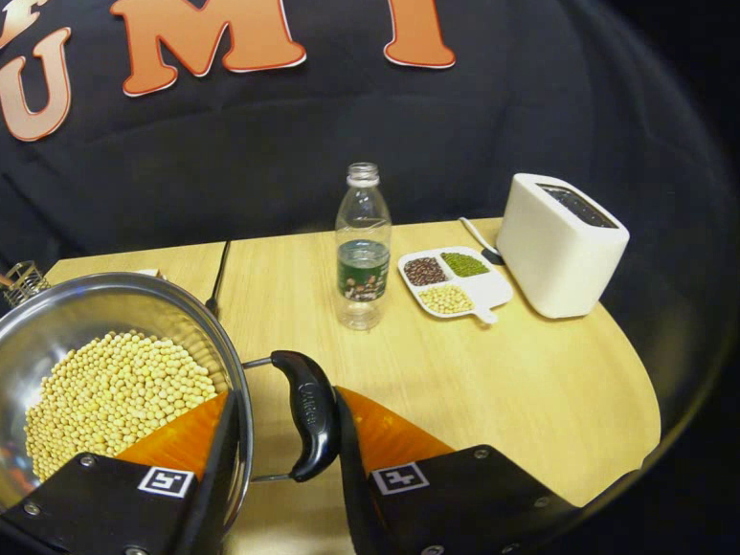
- Could you estimate how far the spot at (284, 195) is from the camera? Answer in a sentence.
- It's about 609mm away.
- Depth estimate for the spot at (82, 314), please. Tell me briefly.
- Maybe 171mm.
- Say how far the spot at (284, 195) is from the spot at (481, 100). Tell me briefly.
- Somewhere around 527mm.
- Depth check: is the spot at (248, 59) in front of the spot at (481, 100) from the camera's point of view?
- yes
